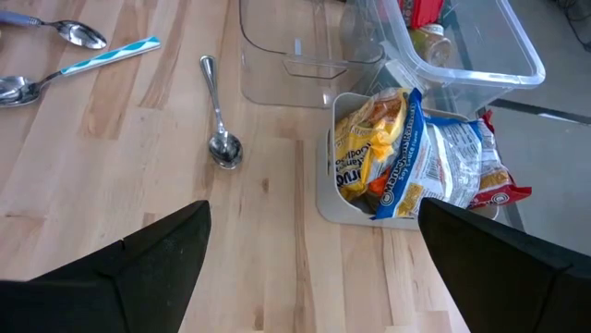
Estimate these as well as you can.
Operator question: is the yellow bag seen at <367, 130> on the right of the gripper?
yes
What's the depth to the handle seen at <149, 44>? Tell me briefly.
Roughly 15.4 inches.
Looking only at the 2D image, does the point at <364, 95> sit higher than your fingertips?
Yes.
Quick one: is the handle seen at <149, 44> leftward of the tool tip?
yes
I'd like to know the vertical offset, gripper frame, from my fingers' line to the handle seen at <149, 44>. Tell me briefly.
It's 2.6 inches up.
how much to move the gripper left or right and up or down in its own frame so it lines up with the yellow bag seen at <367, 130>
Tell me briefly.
Go 2.6 inches right and 0.8 inches down.
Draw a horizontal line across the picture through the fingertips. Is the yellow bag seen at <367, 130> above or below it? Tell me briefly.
In the picture, the yellow bag seen at <367, 130> is above the fingertips.
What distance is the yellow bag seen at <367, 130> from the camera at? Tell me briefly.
12.2 inches from the camera.
